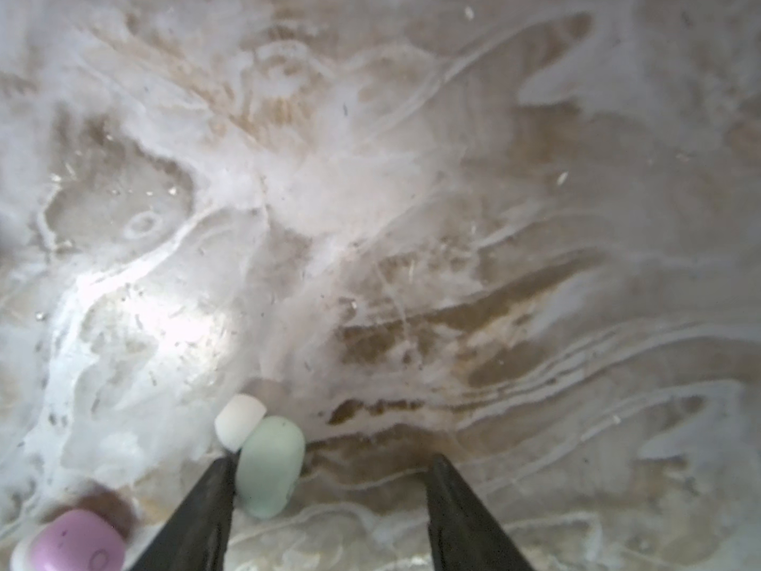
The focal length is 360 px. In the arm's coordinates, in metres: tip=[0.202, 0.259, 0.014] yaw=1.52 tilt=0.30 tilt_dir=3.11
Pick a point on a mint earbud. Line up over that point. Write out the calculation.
Mint earbud: at (270, 466)
Going straight down, the gripper lands at: (334, 471)
Error right in the picture ≈ -0.016 m
Error up in the picture ≈ 0.006 m
Picture right, in the arm's axes = (cos(yaw), sin(yaw)) = (cos(1.52), sin(1.52)) = (0.051, 0.999)
Picture up, in the arm's axes = (-sin(yaw), cos(yaw)) = (-0.999, 0.051)
Move = error right * picture right + error up * picture up = -0.016 * (0.051, 0.999) + 0.006 * (-0.999, 0.051) = (-0.007, -0.016) m
Target = tip + move = (0.202, 0.259) + (-0.007, -0.016) = (0.195, 0.243) m
Length of the move = sqrt((-0.007)^2 + (-0.016)^2) = 0.017 m
Lined up before the move (within 0.02 m)? 0.017 < 0.02, so yes
